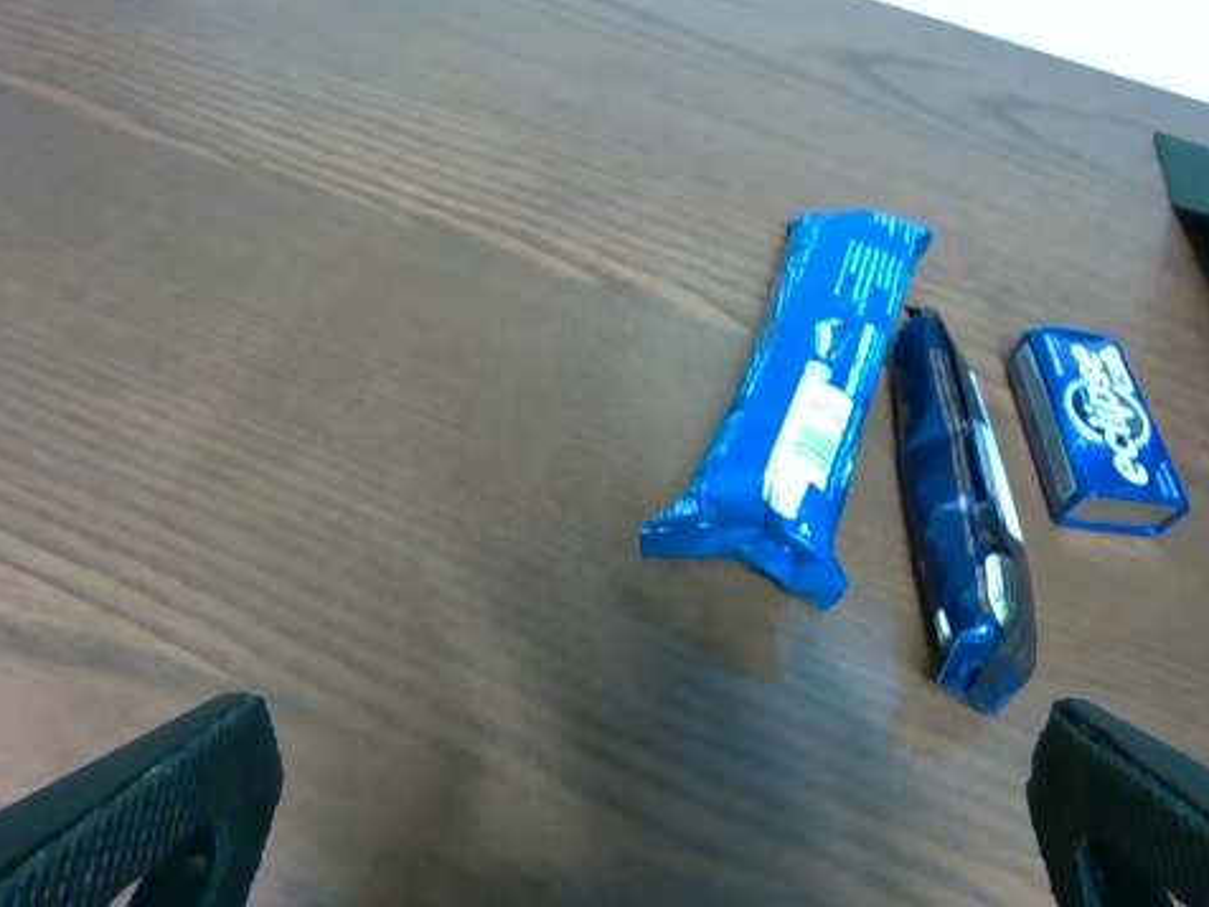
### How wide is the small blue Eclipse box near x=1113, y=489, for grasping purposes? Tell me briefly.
Around 4.2 cm, I'd say.

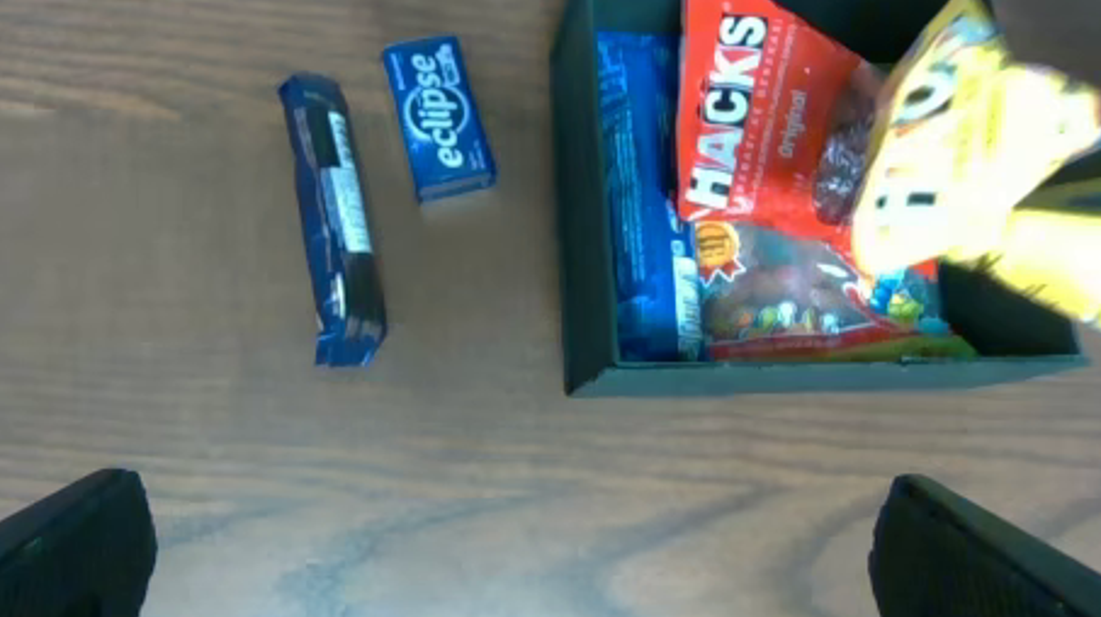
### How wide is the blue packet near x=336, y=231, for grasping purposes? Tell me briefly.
Around 2.9 cm, I'd say.

